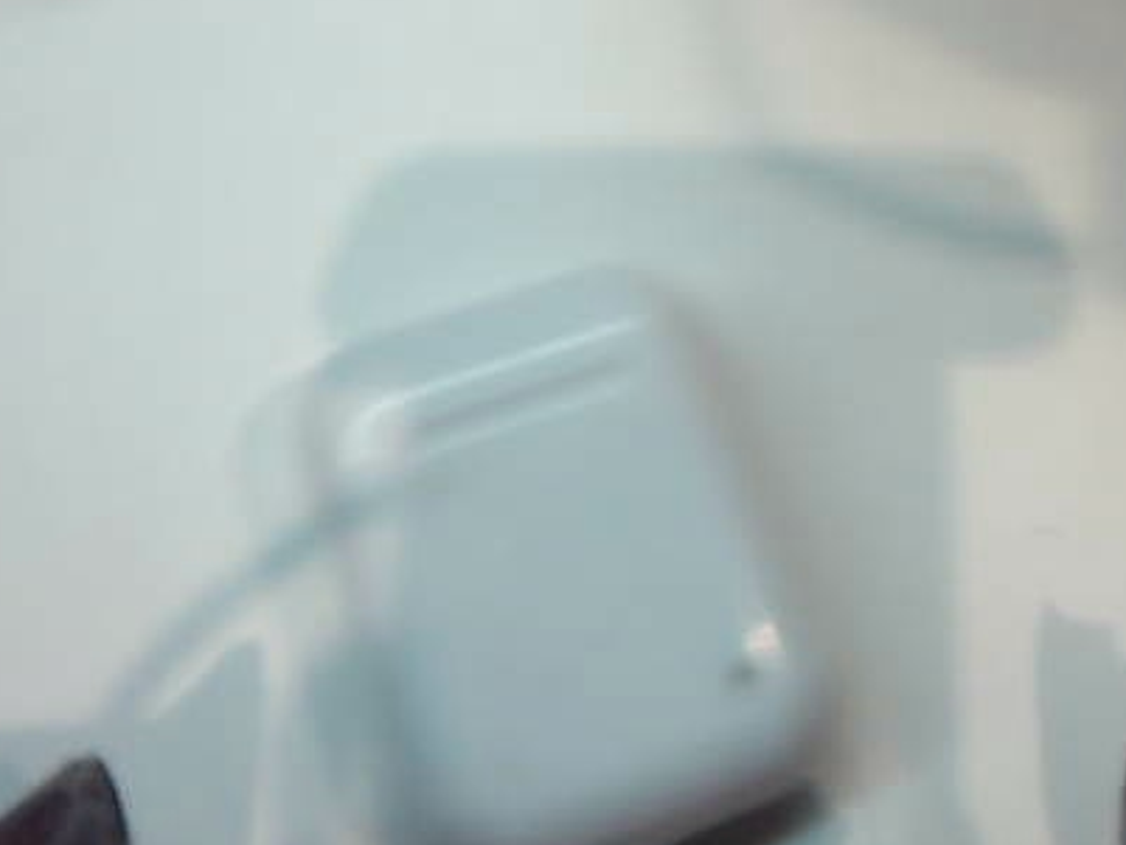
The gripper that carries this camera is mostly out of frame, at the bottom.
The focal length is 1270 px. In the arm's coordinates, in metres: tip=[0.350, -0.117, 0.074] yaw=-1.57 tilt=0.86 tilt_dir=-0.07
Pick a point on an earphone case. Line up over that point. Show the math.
Earphone case: at (563, 588)
Going straight down, the gripper lands at: (618, 794)
Gap right in the picture ≈ -0.006 m
Gap up in the picture ≈ 0.020 m
Picture right, in the arm's axes = (cos(yaw), sin(yaw)) = (cos(-1.57), sin(-1.57)) = (0.001, -1.000)
Picture up, in the arm's axes = (-sin(yaw), cos(yaw)) = (1.000, 0.001)
Move = gap right × picture right + gap up × picture up = -0.006 × (0.001, -1.000) + 0.020 × (1.000, 0.001) = (0.020, 0.006) m
Target = tip + move = (0.350, -0.117) + (0.020, 0.006) = (0.370, -0.111) m
Distance to move = √(0.020² + 0.006²) = 0.021 m
Lined up to begin with (within 0.02 m)? 0.021 ≥ 0.02, so no
